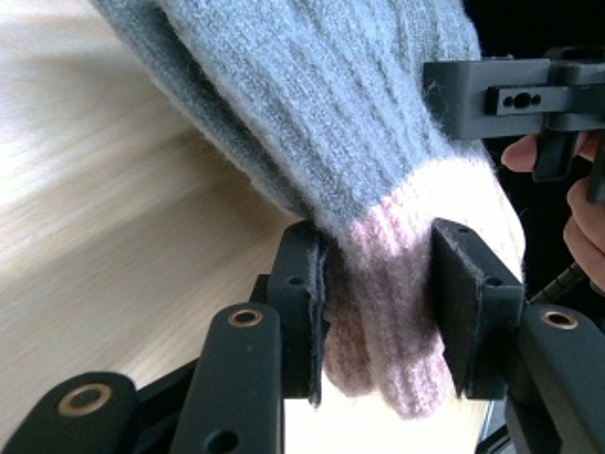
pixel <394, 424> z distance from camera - 17 cm
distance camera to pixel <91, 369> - 11 cm
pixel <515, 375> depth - 7 cm
